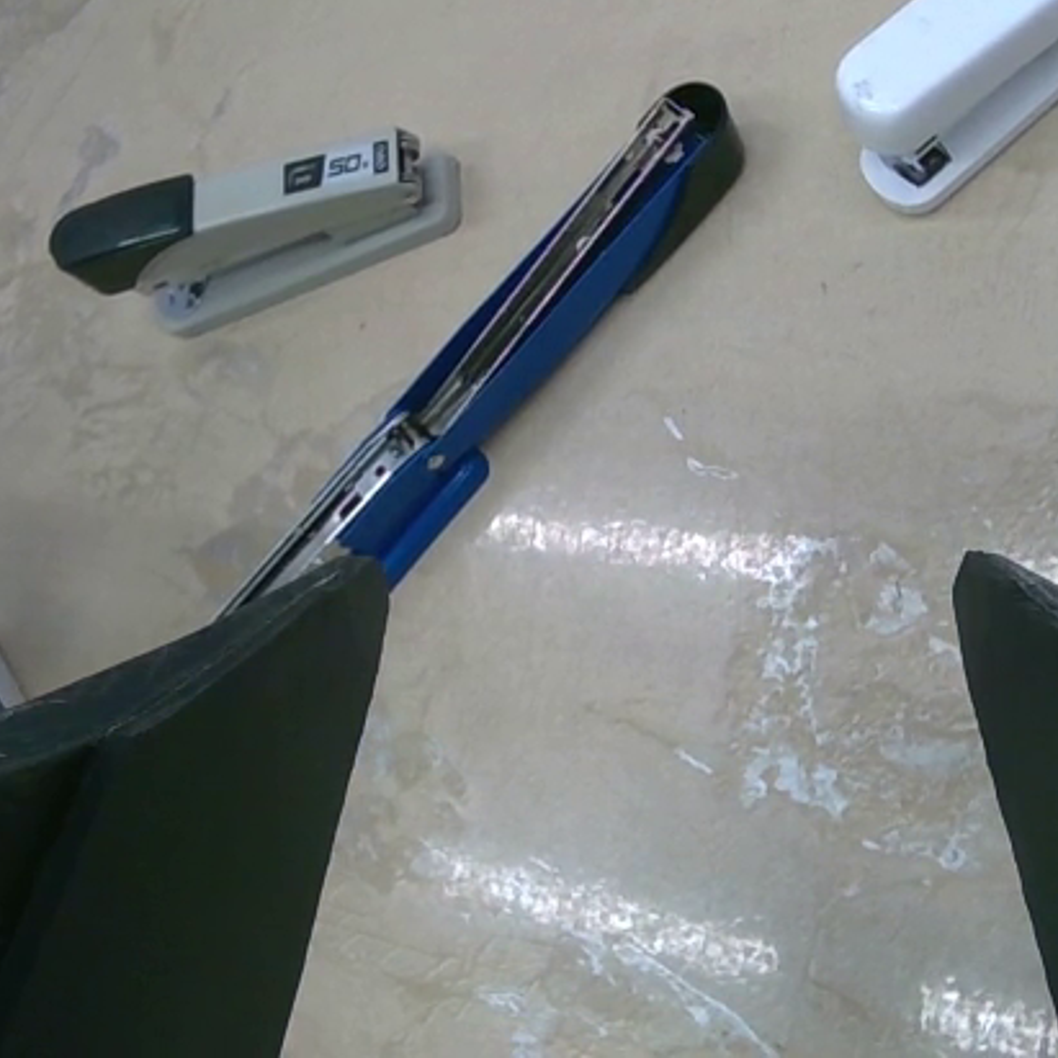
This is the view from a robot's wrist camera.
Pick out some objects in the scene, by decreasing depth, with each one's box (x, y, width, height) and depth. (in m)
1. white stapler: [49, 129, 412, 208]; 0.373 m
2. blue stapler: [224, 82, 520, 531]; 0.324 m

